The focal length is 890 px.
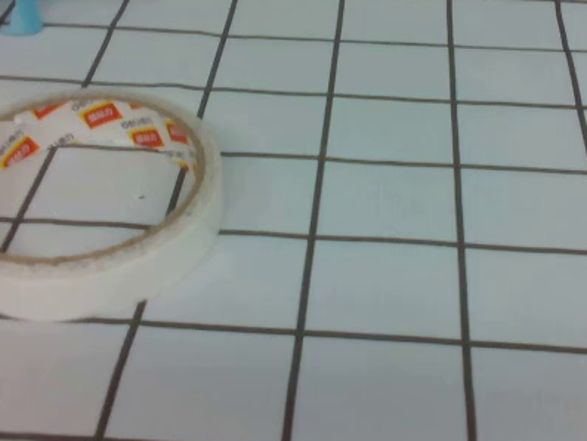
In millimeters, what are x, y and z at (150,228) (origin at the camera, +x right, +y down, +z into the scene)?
(-47, 3, 296)

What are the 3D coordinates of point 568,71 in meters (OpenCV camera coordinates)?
(0.113, -0.061, 0.361)

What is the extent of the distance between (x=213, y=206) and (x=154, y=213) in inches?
1.02

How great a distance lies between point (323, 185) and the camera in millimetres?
310

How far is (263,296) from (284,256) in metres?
0.018

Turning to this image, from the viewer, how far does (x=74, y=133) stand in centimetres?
32.5

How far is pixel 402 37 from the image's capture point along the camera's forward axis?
379 mm

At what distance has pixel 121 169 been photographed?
1.037ft

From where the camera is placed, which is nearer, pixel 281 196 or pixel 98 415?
pixel 98 415

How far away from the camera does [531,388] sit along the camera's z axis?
0.814 feet

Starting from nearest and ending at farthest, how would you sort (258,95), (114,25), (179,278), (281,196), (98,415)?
(98,415), (179,278), (281,196), (258,95), (114,25)

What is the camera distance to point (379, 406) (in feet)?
0.800

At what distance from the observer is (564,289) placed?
27.4cm

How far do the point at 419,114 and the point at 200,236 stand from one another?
108 mm

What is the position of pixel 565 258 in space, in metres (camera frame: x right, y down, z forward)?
(0.087, 0.012, 0.284)

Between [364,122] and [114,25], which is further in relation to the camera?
[114,25]

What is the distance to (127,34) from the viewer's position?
381 mm

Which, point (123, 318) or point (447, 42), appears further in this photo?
point (447, 42)

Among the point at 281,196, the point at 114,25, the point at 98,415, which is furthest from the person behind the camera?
the point at 114,25

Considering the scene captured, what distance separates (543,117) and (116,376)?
0.618 ft

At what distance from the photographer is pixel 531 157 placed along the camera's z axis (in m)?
0.321

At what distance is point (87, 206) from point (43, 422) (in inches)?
3.35

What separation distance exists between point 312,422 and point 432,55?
0.611ft
